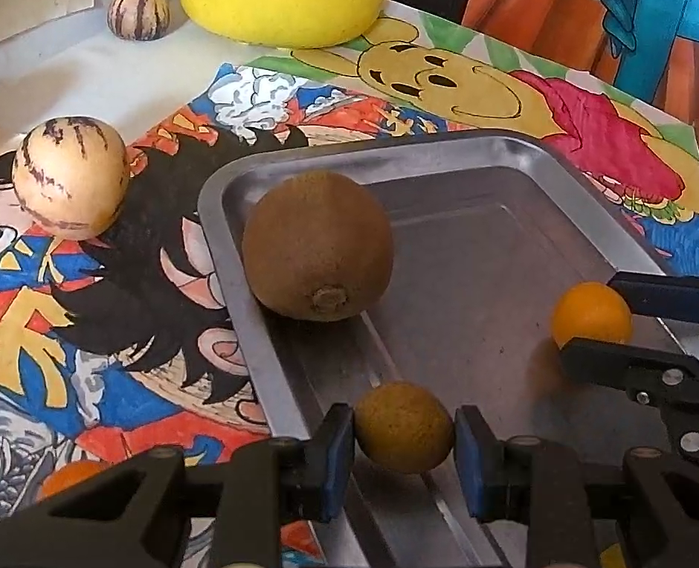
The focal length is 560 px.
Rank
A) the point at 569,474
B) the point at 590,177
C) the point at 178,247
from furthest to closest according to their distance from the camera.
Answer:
the point at 590,177
the point at 178,247
the point at 569,474

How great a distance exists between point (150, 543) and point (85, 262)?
0.167 metres

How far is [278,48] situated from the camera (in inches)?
16.03

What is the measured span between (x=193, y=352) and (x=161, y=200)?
3.63 inches

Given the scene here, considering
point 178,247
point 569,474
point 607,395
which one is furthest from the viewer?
point 178,247

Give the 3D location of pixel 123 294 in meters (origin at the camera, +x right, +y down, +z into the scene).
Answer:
(-0.089, 0.004, 0.203)

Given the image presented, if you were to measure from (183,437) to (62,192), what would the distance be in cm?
10.5

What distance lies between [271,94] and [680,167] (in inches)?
13.38

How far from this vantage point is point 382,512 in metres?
0.159

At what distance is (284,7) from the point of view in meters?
0.354

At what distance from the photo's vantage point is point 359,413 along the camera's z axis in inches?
5.85

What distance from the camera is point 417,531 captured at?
0.511 feet

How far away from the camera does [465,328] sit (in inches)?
8.61

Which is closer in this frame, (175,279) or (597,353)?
(597,353)

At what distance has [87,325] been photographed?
0.188m

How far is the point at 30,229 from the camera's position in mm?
217

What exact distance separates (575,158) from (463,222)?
15.2cm

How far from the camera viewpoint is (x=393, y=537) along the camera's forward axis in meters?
0.154

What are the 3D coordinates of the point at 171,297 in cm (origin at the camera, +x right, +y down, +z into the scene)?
(-7.0, 0.5, 20.7)

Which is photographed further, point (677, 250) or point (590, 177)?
point (590, 177)

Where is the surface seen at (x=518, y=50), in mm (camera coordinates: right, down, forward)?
(164, -232, 493)

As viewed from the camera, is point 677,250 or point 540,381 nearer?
point 540,381
